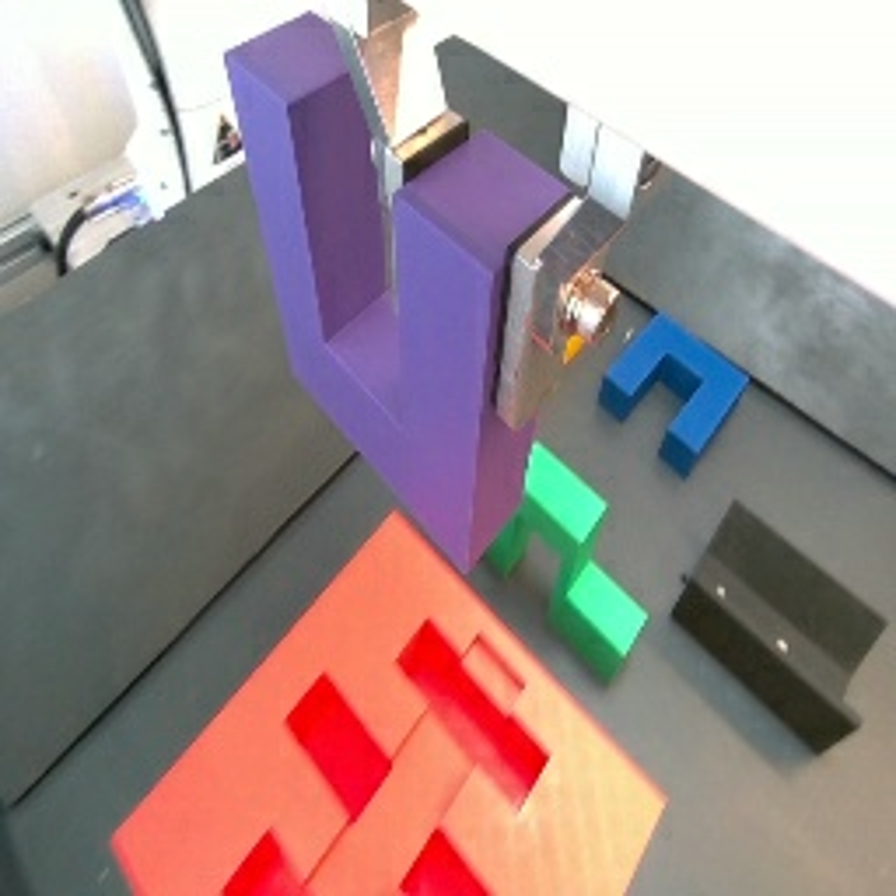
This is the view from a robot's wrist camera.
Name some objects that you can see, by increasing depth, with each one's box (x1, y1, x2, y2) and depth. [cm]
1. red puzzle board: [112, 514, 665, 896], 33.8 cm
2. green plastic block: [486, 444, 609, 598], 36.3 cm
3. green plastic block: [550, 564, 648, 682], 38.7 cm
4. blue U-shaped block: [598, 315, 749, 476], 51.2 cm

